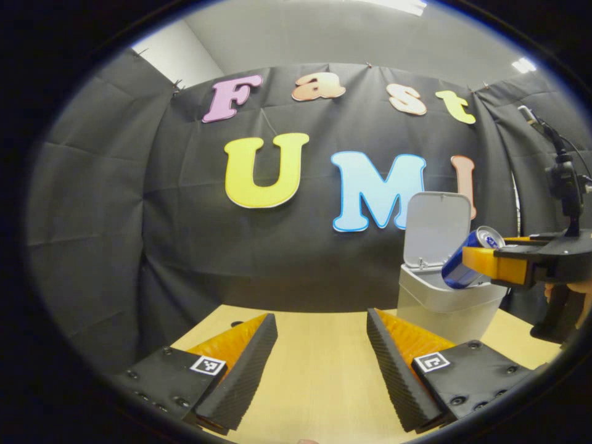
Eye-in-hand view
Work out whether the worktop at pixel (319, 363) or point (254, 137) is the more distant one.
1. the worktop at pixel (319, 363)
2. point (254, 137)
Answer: 2
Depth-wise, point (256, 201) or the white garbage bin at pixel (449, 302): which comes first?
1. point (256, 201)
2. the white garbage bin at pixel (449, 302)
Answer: 2
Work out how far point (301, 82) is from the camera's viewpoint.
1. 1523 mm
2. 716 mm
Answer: 2
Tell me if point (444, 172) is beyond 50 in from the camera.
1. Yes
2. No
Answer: 2
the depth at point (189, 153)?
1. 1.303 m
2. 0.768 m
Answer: 2
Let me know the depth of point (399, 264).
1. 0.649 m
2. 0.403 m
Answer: 1
